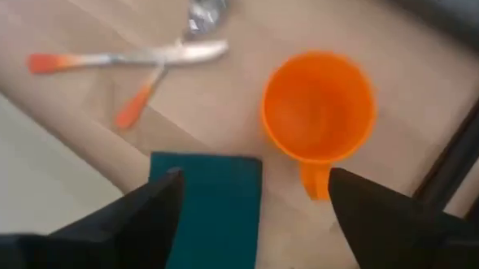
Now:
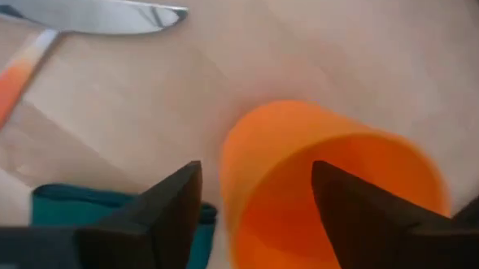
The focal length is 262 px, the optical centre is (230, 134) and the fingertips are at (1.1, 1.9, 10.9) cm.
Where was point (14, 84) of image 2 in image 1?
[142, 96]
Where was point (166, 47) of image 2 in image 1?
[221, 67]
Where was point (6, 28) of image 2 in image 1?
[139, 71]
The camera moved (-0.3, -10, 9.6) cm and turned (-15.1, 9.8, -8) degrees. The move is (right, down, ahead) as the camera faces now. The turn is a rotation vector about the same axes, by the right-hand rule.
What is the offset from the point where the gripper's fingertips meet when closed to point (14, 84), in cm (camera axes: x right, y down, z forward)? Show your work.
In image 1: (142, 96)
Lens distortion: small
Without the rotation = (142, 96) rotated by (15.1, -9.8, 8) degrees = (90, -3)
Disparity in y = -3 - 84 = -87 px
Pixels from centre = -3 - 134 = -137 px
Depth = (focal length × move down - pixels from centre × move ahead) / disparity = (262 × (-10) - (-137) × 9.6) / (-87) = (-2620 - (-1315.2)) / (-87) = -1304.8 / (-87) = 15.0 cm
Right of the camera ≈ -12.6 cm
Down from the camera ≈ -2.8 cm
From the fingertips = (right, down, depth) - fingertips = (-12.6, -2.8, 15.0) - (1.1, 1.9, 10.9) = (-13.7, -4.7, 4.1) cm
Between the fingers? no
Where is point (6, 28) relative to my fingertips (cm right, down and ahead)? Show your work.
In image 1: (139, 71)
Lens distortion: small
Without the rotation = (139, 71) rotated by (15.1, -9.8, 8) degrees = (87, -37)
Disparity in x = 87 - 6 = 81 px
Pixels from centre = 87 - 230 = -143 px
Depth = (focal length × move right - pixels from centre × move ahead) / disparity = (262 × (-0.3) - (-143) × 9.6) / 81 = (-78.6 - (-1372.8)) / 81 = 1294.2 / 81 = 16.0 cm
Right of the camera ≈ -13.9 cm
Down from the camera ≈ -6.5 cm
From the fingertips = (right, down, depth) - fingertips = (-13.9, -6.5, 16.0) - (1.1, 1.9, 10.9) = (-15.0, -8.4, 5.1) cm
Between the fingers? no
